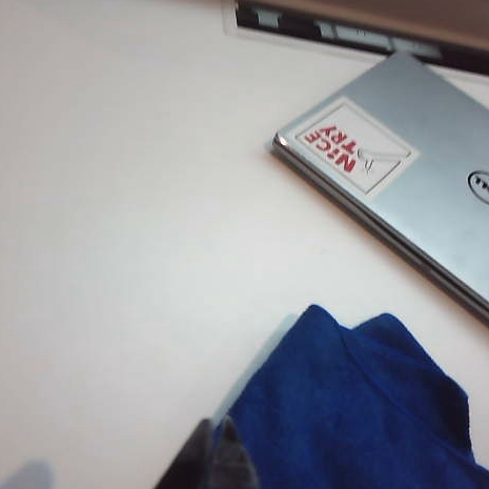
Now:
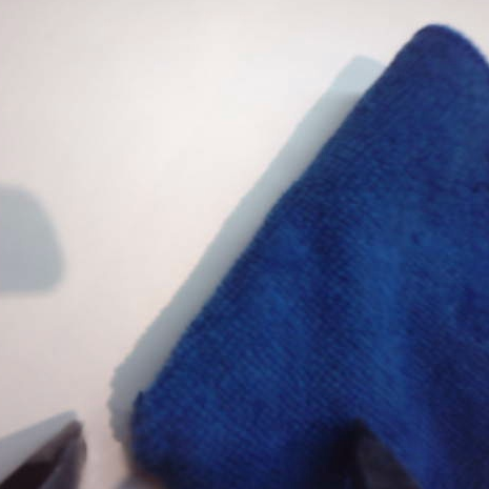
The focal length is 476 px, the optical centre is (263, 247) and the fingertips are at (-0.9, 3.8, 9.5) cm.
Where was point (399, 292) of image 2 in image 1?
[304, 415]
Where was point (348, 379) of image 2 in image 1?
[281, 450]
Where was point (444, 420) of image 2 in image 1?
[330, 476]
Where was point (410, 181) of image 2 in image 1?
[304, 366]
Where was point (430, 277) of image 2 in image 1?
[320, 408]
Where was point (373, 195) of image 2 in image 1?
[289, 372]
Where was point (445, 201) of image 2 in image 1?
[325, 375]
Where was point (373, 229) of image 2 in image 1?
[290, 386]
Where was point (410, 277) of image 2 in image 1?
[310, 408]
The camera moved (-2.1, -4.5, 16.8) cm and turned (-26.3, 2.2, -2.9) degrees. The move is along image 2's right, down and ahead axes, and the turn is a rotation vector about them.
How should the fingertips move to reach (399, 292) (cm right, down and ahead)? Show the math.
In image 1: (304, 415)
Lens distortion: small
Corrected for the turn = (304, 415) rotated by (26.3, -2.2, 2.9) degrees = (281, 191)
Parallax in x = 281 - 399 = -118 px
Pixels from centre = 281 - 263 = 18 px
Depth = (focal length * move right - pixels from centre * move ahead) / parallax = (476 * (-2.1) - 18 * 16.8) / (-118) = (-999.6 - 302.4) / (-118) = -1302 / (-118) = 11.0 cm
Right of the camera = (x - centre x) * depth / focal length = (399 - 263) * 11.0 / 476 = 3.1 cm
Down from the camera = (y - centre y) * depth / focal length = (292 - 247) * 11.0 / 476 = 1.0 cm
Offset = (right, down, depth) - fingertips = (3.1, 1.0, 11.0) - (-0.9, 3.8, 9.5) = (4.0, -2.8, 1.5) cm
If I closed now, would that point be between the fingertips? no
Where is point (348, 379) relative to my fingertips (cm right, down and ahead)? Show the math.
In image 1: (281, 450)
Lens distortion: small
Corrected for the turn = (281, 450) rotated by (26.3, -2.2, 2.9) degrees = (258, 221)
Parallax in y = 221 - 379 = -158 px
Pixels from centre = 221 - 247 = -26 px
Depth = (focal length * move down - pixels from centre * move ahead) / parallax = (476 * (-4.5) - (-26) * 16.8) / (-158) = (-2142 - (-436.8)) / (-158) = -1705.2 / (-158) = 10.8 cm
Right of the camera = (x - centre x) * depth / focal length = (348 - 263) * 10.8 / 476 = 1.9 cm
Down from the camera = (y - centre y) * depth / focal length = (379 - 247) * 10.8 / 476 = 3.0 cm
Offset = (right, down, depth) - fingertips = (1.9, 3.0, 10.8) - (-0.9, 3.8, 9.5) = (2.8, -0.8, 1.3) cm
If I closed now, would that point be between the fingertips? no
